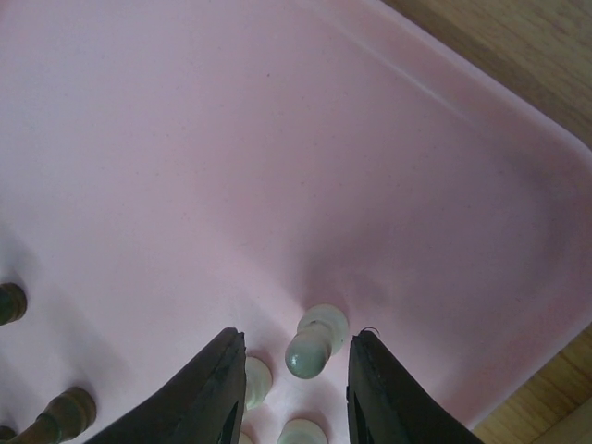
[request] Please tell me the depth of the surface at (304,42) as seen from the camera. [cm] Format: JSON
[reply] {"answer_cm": 11.2}
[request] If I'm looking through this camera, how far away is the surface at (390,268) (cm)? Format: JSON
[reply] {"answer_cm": 11.0}
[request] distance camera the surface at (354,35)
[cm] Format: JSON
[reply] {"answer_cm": 10.7}
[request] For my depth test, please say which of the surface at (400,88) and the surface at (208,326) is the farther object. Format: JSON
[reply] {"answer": "surface at (208,326)"}
